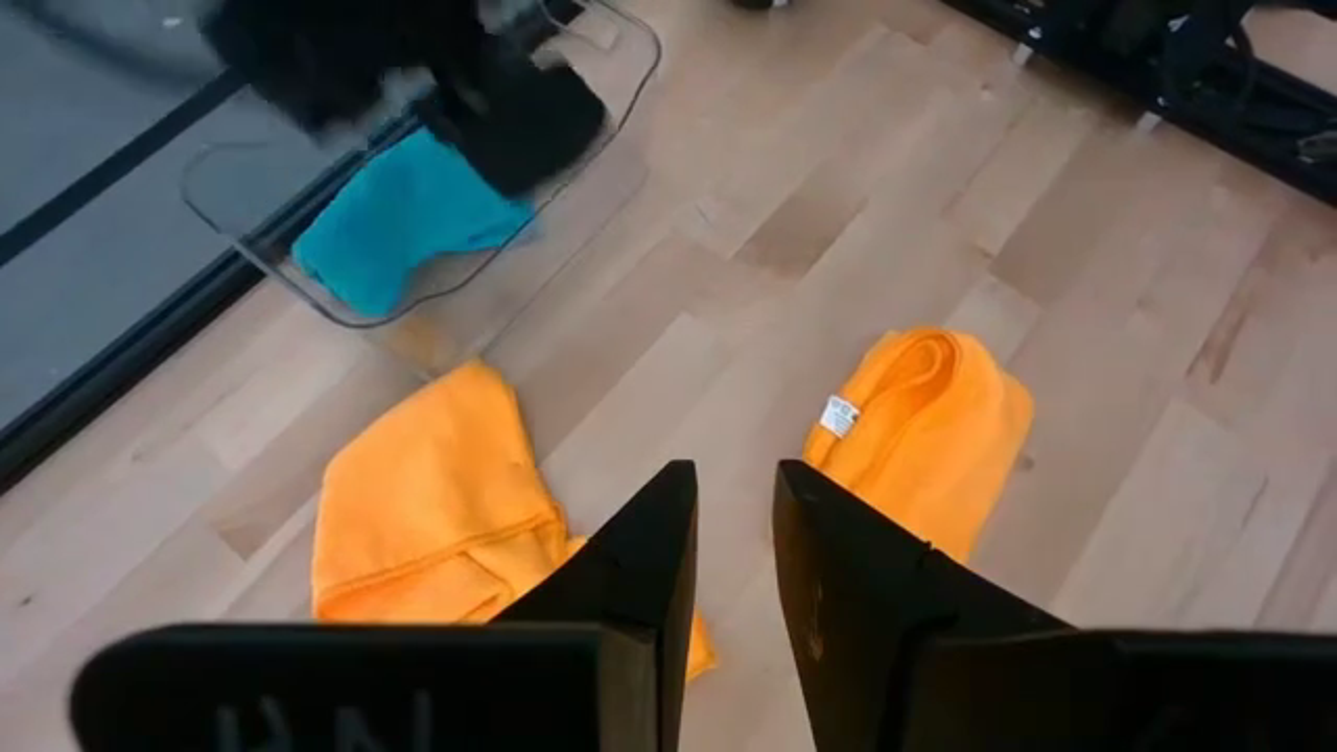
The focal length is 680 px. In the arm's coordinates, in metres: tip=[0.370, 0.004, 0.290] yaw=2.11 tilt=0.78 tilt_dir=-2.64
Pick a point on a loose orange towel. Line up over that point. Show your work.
Loose orange towel: at (418, 521)
Spot straight below the gripper: (676, 639)
Gap right in the image ≈ -0.144 m
Gap up in the image ≈ 0.059 m
Image right, in the arm's axes = (cos(yaw), sin(yaw)) = (cos(2.11), sin(2.11)) = (-0.513, 0.858)
Image up, in the arm's axes = (-sin(yaw), cos(yaw)) = (-0.858, -0.513)
Move = gap right × image right + gap up × image up = -0.144 × (-0.513, 0.858) + 0.059 × (-0.858, -0.513) = (0.023, -0.154) m
Target = tip + move = (0.370, 0.004) + (0.023, -0.154) = (0.393, -0.150) m
Distance to move = √(0.023² + (-0.154)²) = 0.156 m
Lined up before the move (within 0.02 m)? 0.156 ≥ 0.02, so no
